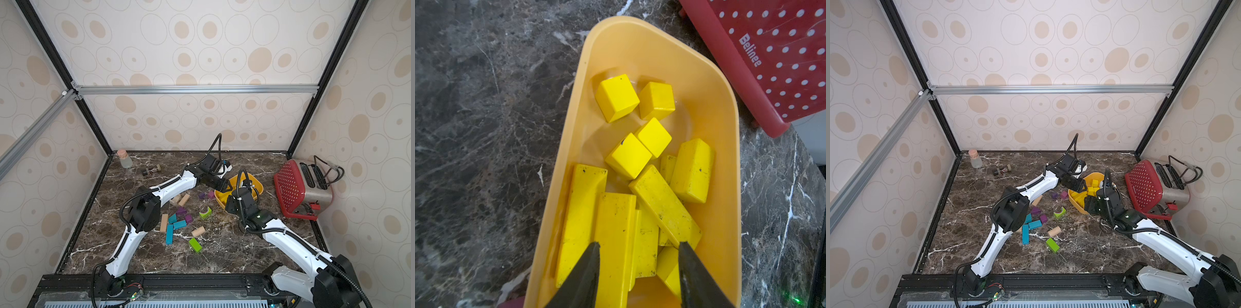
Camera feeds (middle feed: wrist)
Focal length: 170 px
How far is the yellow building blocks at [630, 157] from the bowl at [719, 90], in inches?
4.9
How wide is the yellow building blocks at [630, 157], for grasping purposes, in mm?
35
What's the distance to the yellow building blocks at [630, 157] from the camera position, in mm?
161
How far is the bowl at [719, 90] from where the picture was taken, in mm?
193
